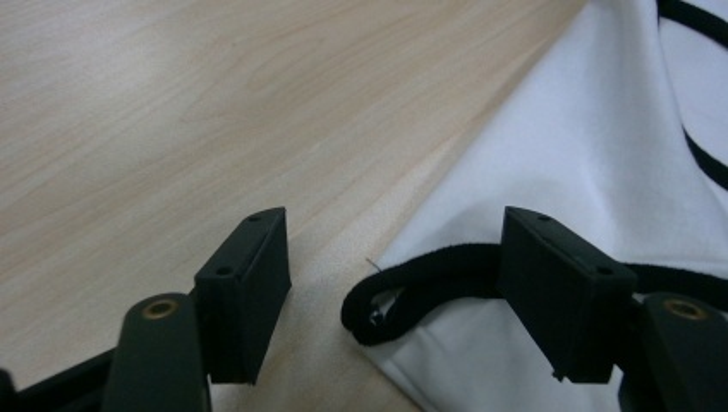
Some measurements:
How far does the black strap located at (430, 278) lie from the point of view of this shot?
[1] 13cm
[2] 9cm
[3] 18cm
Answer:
2
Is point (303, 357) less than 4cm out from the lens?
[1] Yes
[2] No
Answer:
2
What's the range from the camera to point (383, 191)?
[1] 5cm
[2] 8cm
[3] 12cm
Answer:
3
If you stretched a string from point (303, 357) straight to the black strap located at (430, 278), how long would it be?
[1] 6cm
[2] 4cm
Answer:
2
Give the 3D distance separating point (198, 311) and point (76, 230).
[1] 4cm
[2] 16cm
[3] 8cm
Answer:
3
